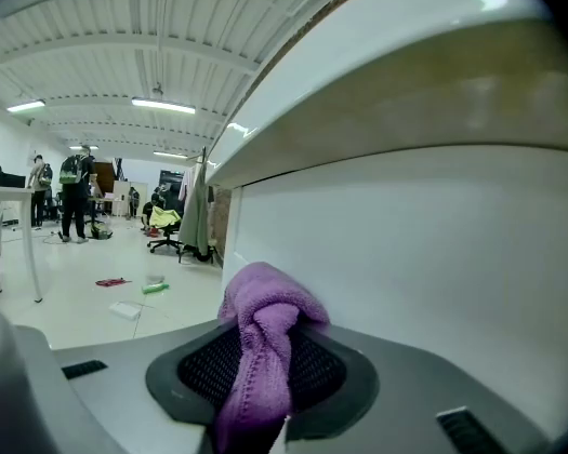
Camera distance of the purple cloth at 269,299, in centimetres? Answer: Approximately 9 centimetres
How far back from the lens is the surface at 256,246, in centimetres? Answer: Approximately 16 centimetres
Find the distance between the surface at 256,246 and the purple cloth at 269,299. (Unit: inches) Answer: Approximately 3 inches
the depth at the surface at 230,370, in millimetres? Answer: Approximately 72 millimetres
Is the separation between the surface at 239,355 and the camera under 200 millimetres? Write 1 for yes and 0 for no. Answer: 1
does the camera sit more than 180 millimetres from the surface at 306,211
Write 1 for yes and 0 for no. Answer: 0
